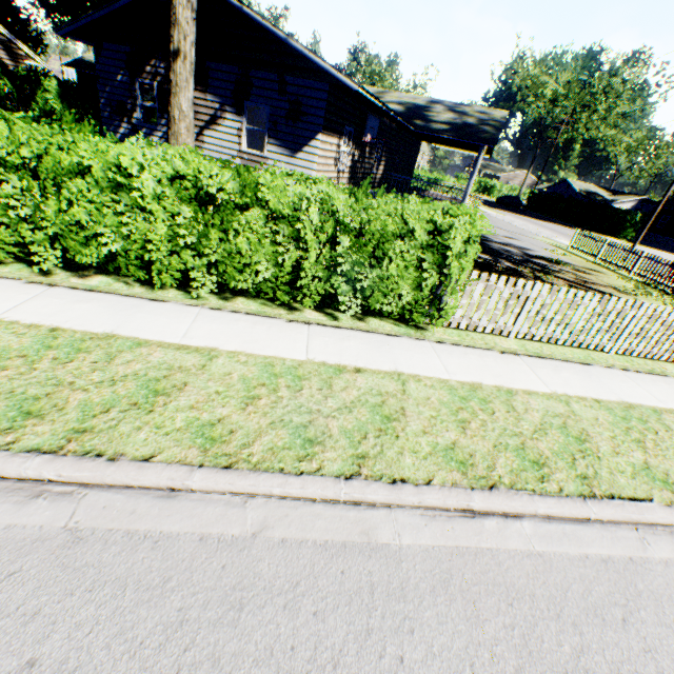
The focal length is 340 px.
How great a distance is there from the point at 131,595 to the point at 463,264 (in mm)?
6072

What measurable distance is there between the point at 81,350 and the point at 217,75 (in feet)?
40.6

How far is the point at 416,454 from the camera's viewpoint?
3697 millimetres

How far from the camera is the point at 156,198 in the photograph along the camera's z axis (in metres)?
5.21

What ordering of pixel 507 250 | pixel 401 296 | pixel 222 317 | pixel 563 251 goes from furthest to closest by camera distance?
pixel 563 251
pixel 507 250
pixel 401 296
pixel 222 317

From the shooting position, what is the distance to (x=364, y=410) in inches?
164

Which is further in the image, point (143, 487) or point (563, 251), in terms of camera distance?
point (563, 251)

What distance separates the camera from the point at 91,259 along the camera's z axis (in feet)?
17.7

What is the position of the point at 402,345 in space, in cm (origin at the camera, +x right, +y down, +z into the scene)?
(114, 15, 582)

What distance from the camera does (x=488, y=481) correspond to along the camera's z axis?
3.56 meters

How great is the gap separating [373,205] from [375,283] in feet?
4.37

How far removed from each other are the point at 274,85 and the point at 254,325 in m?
10.3

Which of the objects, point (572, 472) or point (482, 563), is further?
point (572, 472)

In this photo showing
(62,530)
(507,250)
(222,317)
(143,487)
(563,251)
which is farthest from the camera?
(563,251)

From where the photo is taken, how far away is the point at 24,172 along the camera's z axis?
196 inches

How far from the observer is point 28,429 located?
3.03m

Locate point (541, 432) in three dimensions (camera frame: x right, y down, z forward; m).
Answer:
(2.73, 1.27, 4.48)

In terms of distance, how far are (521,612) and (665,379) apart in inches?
266

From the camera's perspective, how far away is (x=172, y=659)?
2.02m

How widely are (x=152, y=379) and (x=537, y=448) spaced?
4.72 m

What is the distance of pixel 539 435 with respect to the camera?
4.42 meters

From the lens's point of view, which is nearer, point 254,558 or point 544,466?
point 254,558

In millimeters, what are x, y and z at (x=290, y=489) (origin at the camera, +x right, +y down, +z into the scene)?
(-423, 1372, 3039)
